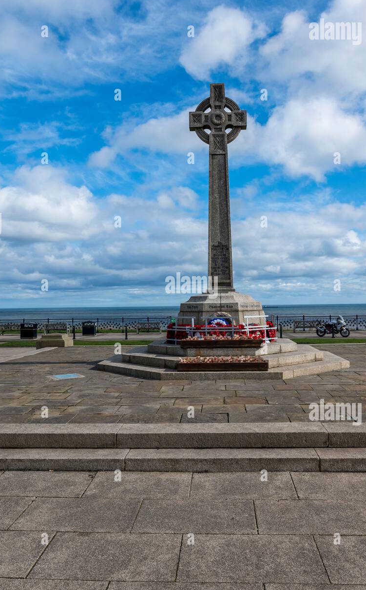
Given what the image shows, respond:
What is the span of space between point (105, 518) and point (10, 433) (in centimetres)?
244

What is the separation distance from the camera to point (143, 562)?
338 centimetres

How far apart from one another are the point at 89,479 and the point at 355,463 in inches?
128

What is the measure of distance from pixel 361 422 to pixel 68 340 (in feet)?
52.7

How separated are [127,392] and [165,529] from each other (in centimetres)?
488

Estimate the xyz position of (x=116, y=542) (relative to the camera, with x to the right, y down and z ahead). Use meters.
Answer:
(-0.58, 2.16, 3.68)

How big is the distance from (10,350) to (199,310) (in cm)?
1063

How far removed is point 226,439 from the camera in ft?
18.6

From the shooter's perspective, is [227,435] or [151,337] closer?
[227,435]

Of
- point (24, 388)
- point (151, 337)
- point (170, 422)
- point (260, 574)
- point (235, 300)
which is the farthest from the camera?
point (151, 337)

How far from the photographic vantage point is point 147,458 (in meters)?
5.36

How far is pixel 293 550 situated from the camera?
3499 mm

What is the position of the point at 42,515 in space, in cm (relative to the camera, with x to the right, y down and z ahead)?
(-139, 218, 421)

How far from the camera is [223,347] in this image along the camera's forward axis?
11.1 m

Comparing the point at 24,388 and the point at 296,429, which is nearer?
the point at 296,429

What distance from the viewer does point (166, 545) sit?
3.61m

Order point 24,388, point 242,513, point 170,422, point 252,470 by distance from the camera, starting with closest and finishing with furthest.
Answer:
point 242,513, point 252,470, point 170,422, point 24,388

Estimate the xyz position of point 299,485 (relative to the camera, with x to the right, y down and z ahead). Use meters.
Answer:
(1.33, 2.17, 4.79)

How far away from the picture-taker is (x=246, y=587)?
9.95 ft

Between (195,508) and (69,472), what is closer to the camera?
(195,508)

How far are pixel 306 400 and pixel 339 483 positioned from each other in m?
2.75

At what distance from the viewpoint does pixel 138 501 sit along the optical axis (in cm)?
447

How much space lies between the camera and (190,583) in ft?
10.2
